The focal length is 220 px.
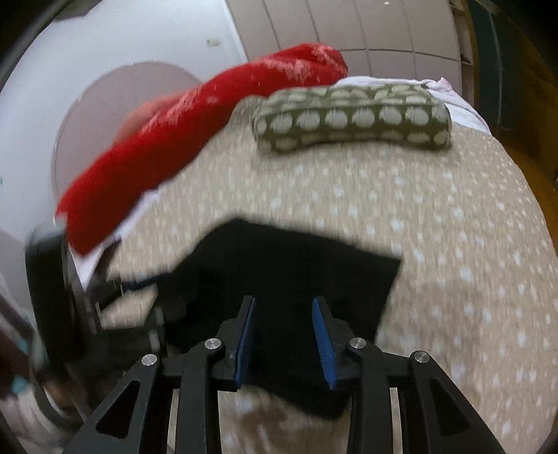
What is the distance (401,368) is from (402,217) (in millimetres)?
212

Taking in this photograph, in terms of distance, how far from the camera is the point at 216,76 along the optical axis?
0.563 meters

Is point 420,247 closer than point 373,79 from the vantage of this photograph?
Yes

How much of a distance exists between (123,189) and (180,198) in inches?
7.65

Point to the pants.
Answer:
(296,265)

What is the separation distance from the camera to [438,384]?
48mm

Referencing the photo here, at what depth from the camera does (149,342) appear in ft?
0.375

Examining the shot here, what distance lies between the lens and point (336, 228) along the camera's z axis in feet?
0.814

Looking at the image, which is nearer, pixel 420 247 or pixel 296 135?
pixel 420 247

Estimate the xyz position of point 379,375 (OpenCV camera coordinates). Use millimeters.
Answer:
(33, 43, 57)

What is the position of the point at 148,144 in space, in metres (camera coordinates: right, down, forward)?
(-0.340, -0.267, 0.432)

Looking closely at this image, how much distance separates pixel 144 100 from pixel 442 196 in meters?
1.727

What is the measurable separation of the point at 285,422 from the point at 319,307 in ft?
0.372

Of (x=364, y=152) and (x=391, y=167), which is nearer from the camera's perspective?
(x=391, y=167)

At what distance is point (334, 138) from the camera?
36.7cm

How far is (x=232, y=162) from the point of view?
0.468 meters

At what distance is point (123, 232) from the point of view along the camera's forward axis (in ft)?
1.384

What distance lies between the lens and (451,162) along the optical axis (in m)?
0.270
